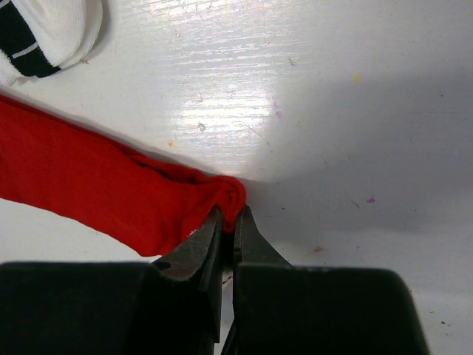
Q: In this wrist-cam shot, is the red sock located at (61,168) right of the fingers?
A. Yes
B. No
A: B
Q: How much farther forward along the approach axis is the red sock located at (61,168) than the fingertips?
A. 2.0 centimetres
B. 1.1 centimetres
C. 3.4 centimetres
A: C
